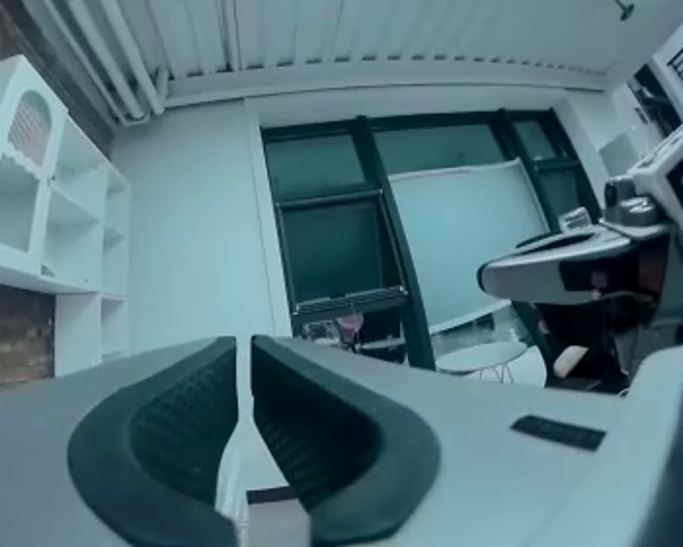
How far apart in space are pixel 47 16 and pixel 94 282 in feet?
4.314

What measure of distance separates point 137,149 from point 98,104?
41.2cm

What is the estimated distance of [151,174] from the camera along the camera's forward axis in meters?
1.541

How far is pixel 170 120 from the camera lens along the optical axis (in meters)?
1.637

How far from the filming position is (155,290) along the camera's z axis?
1470 millimetres

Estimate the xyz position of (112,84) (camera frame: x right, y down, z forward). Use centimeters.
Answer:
(-130.5, -108.0, 112.2)

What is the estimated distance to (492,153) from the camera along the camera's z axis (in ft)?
9.512

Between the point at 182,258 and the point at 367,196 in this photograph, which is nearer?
the point at 182,258

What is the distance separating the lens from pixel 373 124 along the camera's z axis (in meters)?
2.441

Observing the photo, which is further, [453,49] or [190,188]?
[453,49]

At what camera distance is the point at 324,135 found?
2.366 meters

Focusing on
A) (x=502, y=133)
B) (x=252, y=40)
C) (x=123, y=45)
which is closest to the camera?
(x=123, y=45)

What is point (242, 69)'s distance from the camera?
172.8 centimetres

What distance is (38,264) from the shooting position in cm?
55.3

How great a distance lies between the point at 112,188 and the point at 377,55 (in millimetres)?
2197

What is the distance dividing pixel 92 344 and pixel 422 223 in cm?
228.3

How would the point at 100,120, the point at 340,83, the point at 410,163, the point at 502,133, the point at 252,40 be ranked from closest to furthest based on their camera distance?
the point at 100,120, the point at 252,40, the point at 340,83, the point at 410,163, the point at 502,133

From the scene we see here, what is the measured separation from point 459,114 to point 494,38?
817 mm

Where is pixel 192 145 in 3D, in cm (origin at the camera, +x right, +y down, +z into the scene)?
(-98.2, -84.9, 166.1)

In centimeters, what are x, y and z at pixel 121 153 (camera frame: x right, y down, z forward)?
(-146.0, -77.3, 148.8)

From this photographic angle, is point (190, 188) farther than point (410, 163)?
No

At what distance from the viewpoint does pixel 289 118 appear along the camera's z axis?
6.951ft

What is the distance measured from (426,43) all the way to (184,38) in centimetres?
191.1
